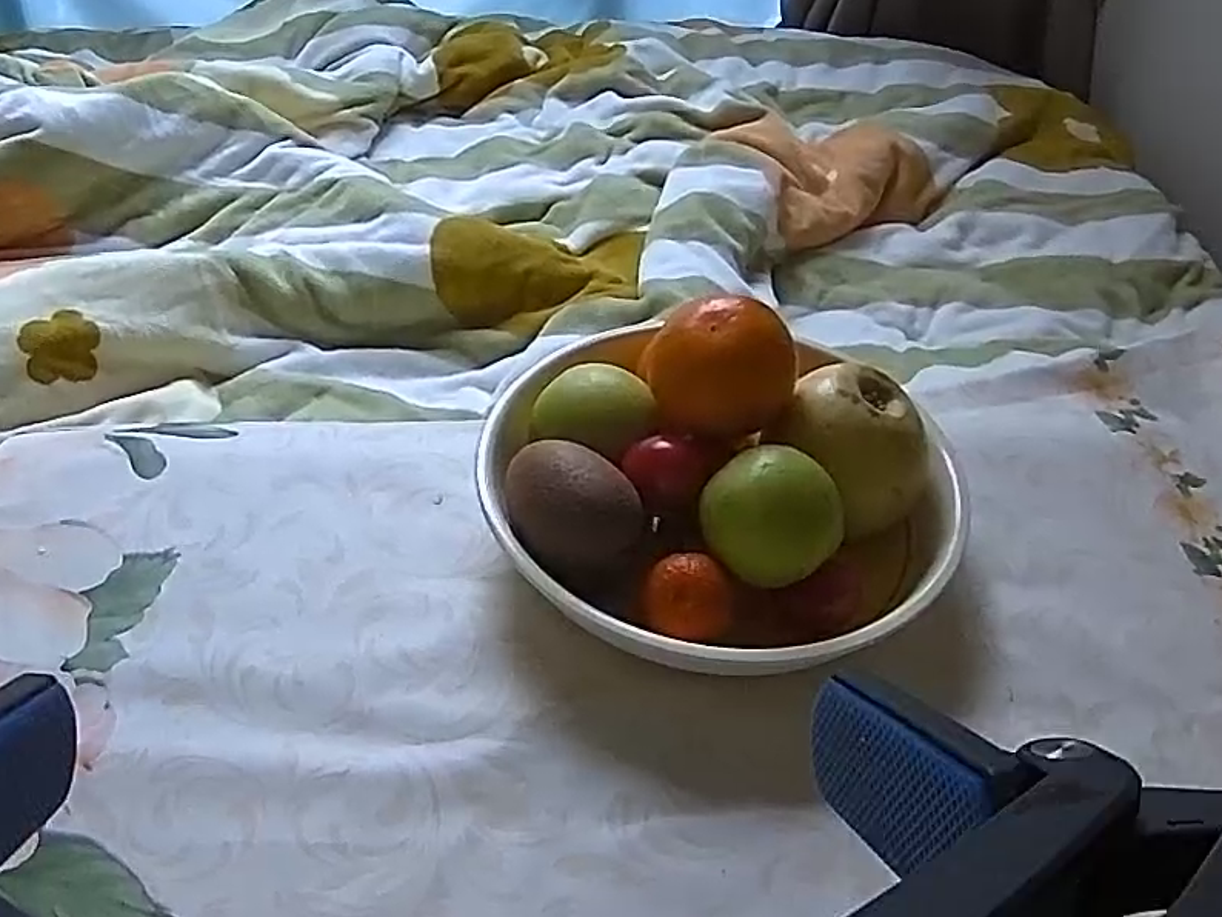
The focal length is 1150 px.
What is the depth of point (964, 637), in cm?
41.1
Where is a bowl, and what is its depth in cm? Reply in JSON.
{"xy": [941, 525], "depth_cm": 41.9}
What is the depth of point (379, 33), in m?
1.277
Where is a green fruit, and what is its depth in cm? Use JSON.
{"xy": [768, 511], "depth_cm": 38.8}
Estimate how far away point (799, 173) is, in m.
1.009
